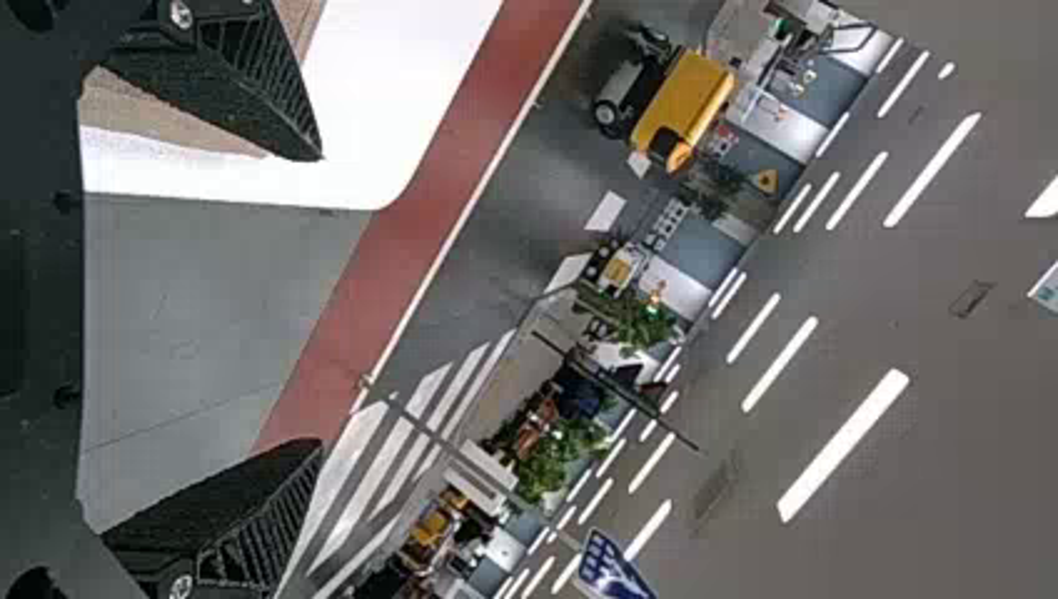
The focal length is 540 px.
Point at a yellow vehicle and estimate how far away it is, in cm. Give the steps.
Pixel: (667, 93)
Endpoints: (637, 150), (686, 52)
Span in pixels = √((686 - 637)² + (150 - 52)²) = 110 px
Actual span ≈ 71.9 cm
Distance from the camera = focal length · actual span / span in pixels = 540 · 71.9 / 110 = 353.0 cm
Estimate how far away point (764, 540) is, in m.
3.752
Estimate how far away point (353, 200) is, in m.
0.462
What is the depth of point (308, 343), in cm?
235.5
